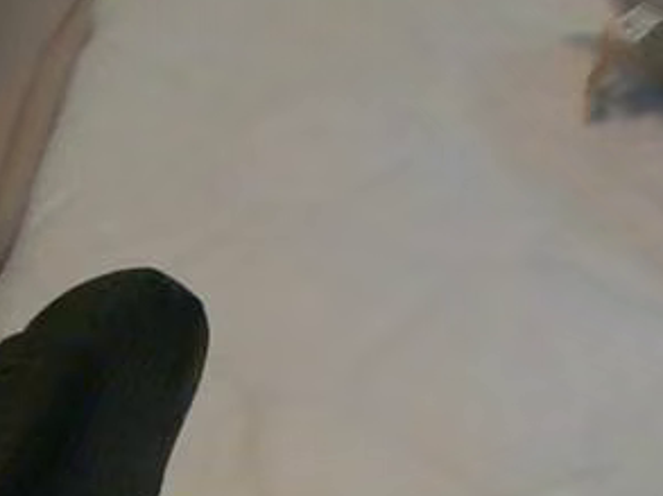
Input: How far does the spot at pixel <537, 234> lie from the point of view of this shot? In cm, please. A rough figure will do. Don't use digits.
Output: Forty-three centimetres.
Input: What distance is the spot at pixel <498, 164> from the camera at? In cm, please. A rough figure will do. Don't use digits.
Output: Forty-eight centimetres.
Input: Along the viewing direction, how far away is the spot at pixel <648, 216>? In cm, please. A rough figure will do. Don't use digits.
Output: Forty-two centimetres.
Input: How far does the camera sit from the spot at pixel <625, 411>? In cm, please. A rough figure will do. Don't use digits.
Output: Thirty-four centimetres.
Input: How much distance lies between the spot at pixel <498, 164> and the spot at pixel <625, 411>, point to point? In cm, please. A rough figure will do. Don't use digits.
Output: Seventeen centimetres.
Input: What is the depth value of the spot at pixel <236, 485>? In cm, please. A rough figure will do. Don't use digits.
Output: Thirty-five centimetres.
